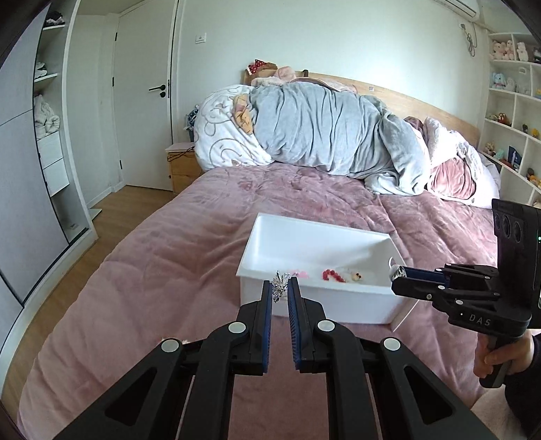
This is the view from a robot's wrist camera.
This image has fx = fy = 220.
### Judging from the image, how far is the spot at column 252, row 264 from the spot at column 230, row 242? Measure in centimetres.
Approximately 9 centimetres.

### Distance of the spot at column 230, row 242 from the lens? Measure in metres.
Approximately 0.48 metres.

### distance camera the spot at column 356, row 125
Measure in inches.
Approximately 33 inches.

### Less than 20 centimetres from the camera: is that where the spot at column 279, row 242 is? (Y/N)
N.

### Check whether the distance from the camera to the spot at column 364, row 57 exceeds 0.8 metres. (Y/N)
Y.

